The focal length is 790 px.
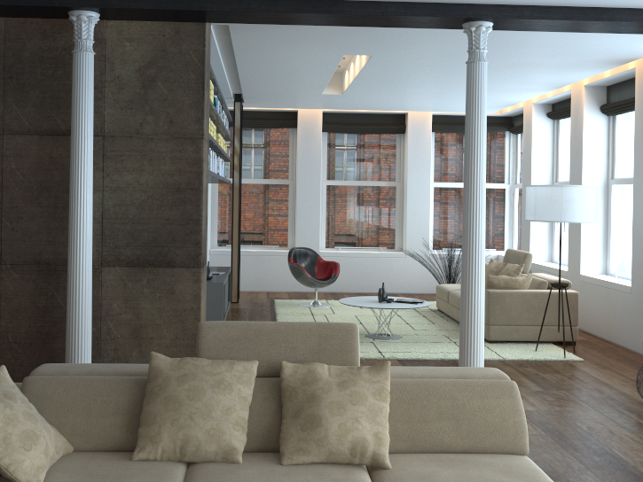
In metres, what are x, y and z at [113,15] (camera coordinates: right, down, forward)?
(-1.55, -1.68, 5.75)

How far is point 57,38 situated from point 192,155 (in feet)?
4.51

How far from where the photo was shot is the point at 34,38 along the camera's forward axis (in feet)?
19.4

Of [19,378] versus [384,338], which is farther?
[384,338]

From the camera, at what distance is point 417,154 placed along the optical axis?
1301 cm

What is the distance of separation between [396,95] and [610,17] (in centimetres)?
515

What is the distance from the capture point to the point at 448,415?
3732 millimetres

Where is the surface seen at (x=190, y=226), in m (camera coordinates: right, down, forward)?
(-1.02, -0.11, 6.07)

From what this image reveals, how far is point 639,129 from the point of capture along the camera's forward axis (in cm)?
830

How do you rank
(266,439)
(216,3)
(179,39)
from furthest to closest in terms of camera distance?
(179,39), (216,3), (266,439)

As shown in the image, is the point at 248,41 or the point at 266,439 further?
the point at 248,41

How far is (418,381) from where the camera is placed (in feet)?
12.5

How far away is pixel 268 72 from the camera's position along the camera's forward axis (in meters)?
8.95

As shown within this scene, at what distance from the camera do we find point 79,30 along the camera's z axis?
18.5 feet

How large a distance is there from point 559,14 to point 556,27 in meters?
0.27

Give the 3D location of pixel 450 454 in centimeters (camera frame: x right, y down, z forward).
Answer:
(59, 98, 369)

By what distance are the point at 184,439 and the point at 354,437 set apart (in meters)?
0.74

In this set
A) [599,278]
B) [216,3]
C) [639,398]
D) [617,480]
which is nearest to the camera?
[617,480]

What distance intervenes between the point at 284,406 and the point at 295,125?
9768 mm

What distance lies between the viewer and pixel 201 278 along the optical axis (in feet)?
20.0

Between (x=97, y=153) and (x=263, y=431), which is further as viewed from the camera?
(x=97, y=153)

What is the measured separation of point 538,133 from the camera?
1158 centimetres

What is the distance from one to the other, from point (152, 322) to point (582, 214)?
427 centimetres
